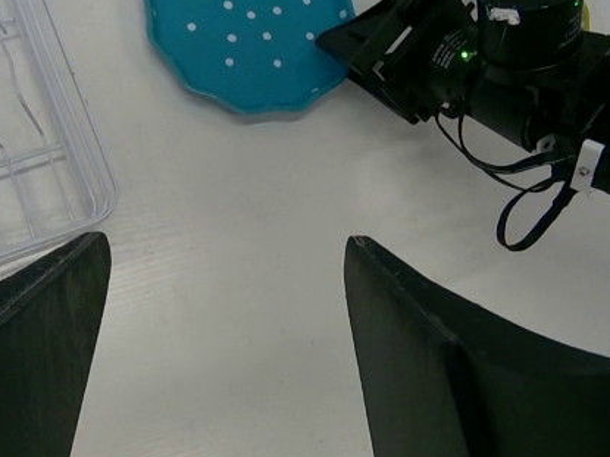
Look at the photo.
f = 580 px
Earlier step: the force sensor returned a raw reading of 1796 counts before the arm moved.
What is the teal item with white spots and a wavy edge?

A polka-dotted mat or plate

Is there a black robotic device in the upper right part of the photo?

Yes, there is.

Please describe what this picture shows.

A close view of a pale work surface shows two dark gripper fingers in the foreground, a black robotic arm with cables at the upper right, a blue-green object with white dots at the top, and part of a clear or white wire-like rack at the left.

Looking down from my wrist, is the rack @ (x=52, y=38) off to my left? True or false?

True.

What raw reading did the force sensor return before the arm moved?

The force sensor returned a raw reading of 1796 counts.

